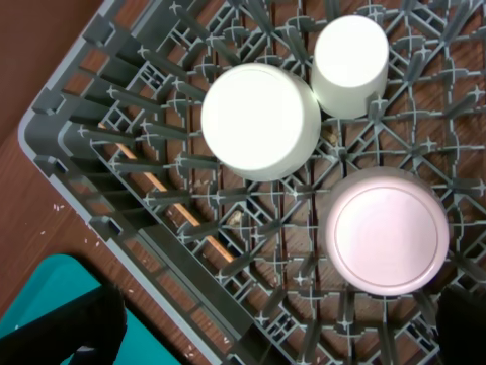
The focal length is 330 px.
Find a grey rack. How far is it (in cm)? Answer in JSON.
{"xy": [70, 152], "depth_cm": 39.0}
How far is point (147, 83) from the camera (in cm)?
41.4
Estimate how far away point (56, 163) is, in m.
0.361
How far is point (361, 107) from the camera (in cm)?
31.0
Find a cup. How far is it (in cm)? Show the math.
Location: (351, 62)
Opposite edges: (312, 63), (387, 70)
Span in the image = sqrt((387 - 312)^2 + (70 - 63)^2) = 75 px
Physical span: about 5.9 cm
Distance from the camera = focal length * physical span / span in the image = 330 * 5.9 / 75 = 26.0 cm
